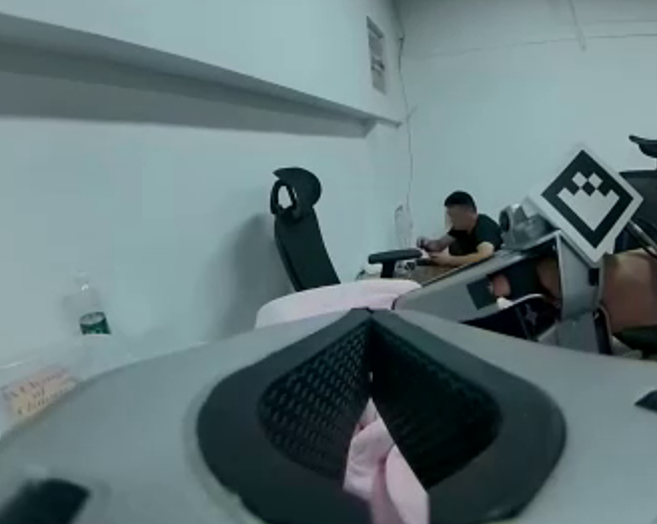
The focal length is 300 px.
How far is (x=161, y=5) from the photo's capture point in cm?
51.9

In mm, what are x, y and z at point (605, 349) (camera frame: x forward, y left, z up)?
(175, -193, -79)

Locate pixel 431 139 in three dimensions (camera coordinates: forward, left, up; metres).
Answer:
(2.253, -0.856, 0.991)

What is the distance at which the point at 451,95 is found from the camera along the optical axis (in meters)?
2.047

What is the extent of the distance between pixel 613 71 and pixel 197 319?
312.1 cm

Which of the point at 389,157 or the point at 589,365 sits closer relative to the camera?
the point at 589,365

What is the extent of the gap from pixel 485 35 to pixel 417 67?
0.643 meters

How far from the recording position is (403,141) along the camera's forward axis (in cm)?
232.1

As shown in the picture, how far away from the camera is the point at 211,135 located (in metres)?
0.932

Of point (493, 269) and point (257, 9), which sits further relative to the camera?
point (257, 9)

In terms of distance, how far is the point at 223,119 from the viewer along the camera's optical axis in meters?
0.959

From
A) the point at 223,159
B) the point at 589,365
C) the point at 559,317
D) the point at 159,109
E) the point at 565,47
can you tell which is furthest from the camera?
the point at 565,47

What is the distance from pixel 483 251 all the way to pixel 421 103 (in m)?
1.326

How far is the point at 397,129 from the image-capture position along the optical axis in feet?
7.343

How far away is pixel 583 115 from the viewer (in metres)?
1.676

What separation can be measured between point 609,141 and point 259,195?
2607 millimetres

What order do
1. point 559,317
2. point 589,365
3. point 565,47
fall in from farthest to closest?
1. point 565,47
2. point 559,317
3. point 589,365

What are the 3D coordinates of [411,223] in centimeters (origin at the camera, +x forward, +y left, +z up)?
(258.6, -72.5, 32.2)

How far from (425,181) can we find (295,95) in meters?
1.611

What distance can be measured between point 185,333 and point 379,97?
1.743 m

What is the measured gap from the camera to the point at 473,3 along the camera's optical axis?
5.430 ft

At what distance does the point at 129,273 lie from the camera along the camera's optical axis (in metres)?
0.780

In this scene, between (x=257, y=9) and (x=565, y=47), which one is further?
(x=565, y=47)
